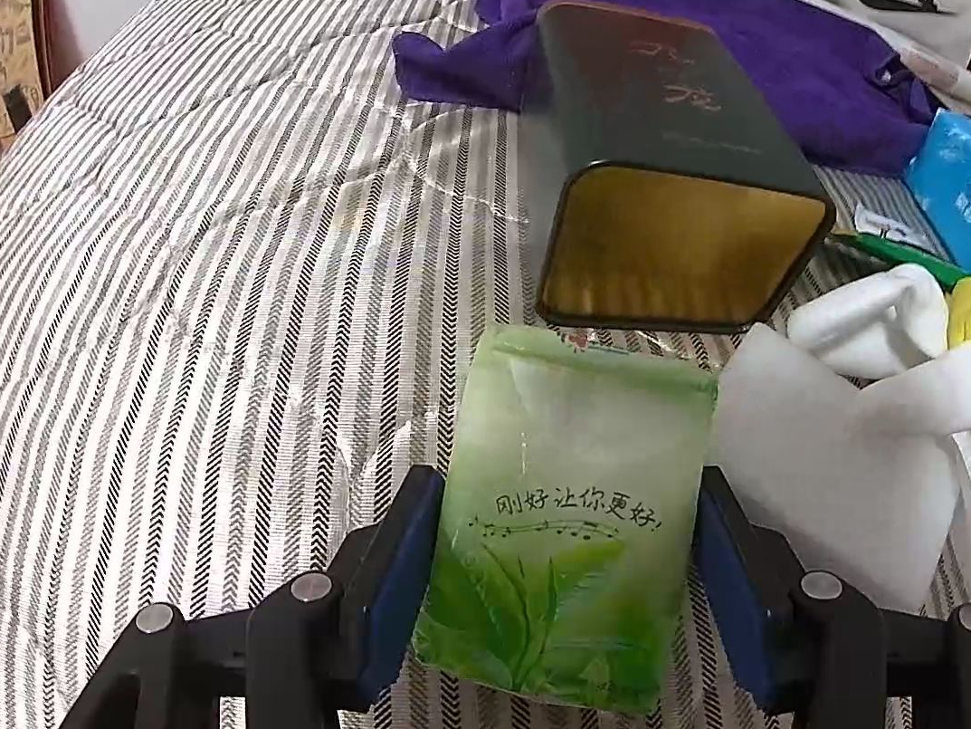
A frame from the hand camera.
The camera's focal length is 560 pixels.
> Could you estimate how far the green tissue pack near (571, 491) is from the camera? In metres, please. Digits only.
0.103
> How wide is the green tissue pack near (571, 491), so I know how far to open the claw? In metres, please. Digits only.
0.049
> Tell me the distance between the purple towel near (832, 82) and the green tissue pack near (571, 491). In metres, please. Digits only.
0.387
